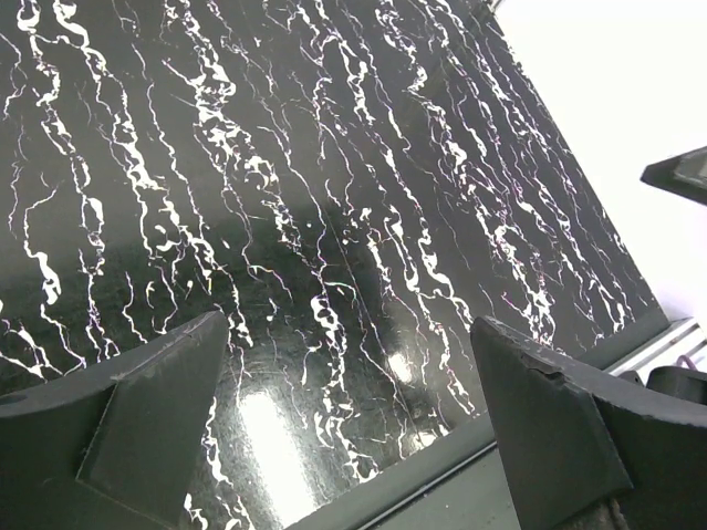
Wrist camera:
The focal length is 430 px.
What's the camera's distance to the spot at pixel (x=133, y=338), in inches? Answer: about 16.2 in
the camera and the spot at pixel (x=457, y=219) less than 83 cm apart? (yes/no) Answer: yes
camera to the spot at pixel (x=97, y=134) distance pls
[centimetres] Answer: about 46.9 cm
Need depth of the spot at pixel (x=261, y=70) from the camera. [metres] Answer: about 0.584 m
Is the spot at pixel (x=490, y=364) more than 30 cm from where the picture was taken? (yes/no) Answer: no
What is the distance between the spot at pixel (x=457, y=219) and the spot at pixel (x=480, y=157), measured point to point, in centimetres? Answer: about 13.4 cm
